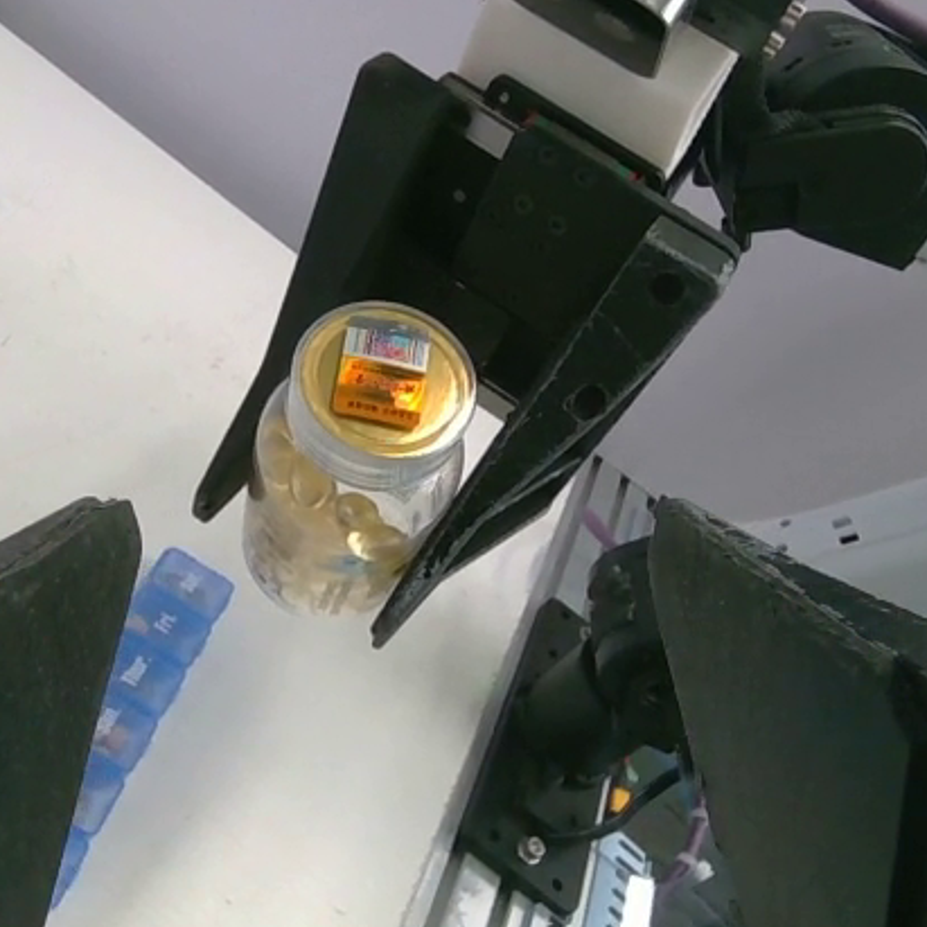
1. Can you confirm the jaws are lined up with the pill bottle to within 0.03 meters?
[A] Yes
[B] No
[A] Yes
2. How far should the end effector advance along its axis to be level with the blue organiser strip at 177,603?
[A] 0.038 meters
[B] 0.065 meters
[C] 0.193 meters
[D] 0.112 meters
[D] 0.112 meters
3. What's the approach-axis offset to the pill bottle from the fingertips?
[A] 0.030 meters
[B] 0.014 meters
[A] 0.030 meters
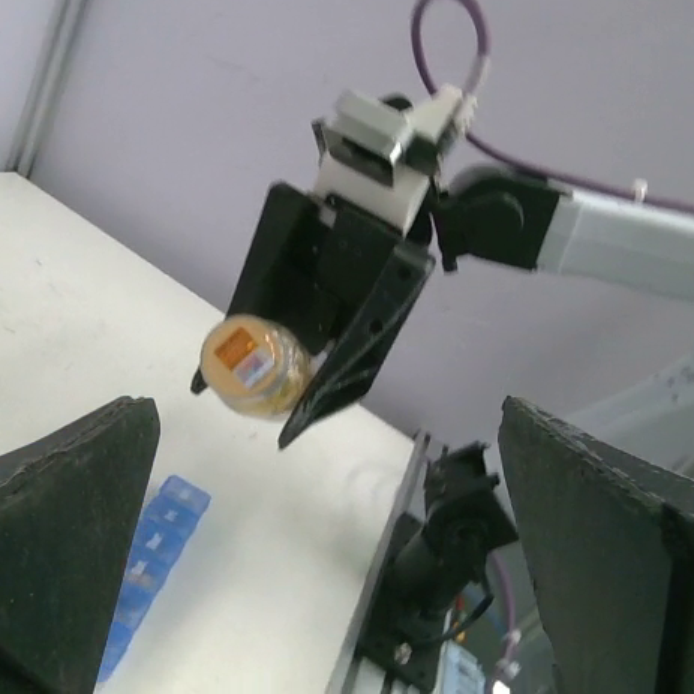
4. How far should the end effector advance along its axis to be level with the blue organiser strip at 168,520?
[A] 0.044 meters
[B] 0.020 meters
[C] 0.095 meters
[C] 0.095 meters
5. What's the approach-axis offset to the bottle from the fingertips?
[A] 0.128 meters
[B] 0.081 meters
[B] 0.081 meters
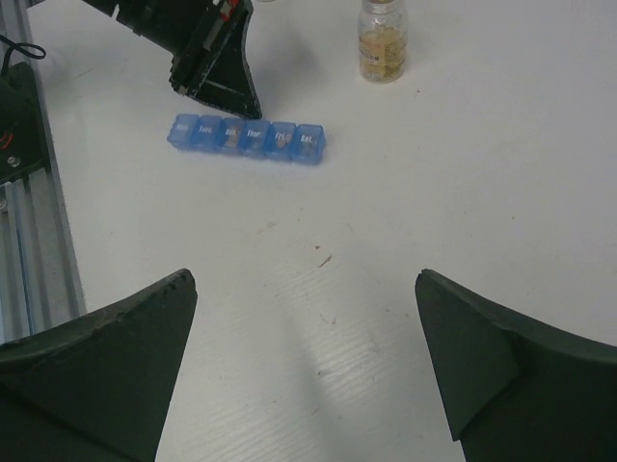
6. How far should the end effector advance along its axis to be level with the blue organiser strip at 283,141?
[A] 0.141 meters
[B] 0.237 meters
[B] 0.237 meters
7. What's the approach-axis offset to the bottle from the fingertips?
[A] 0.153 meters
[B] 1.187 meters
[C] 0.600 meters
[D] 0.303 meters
[D] 0.303 meters
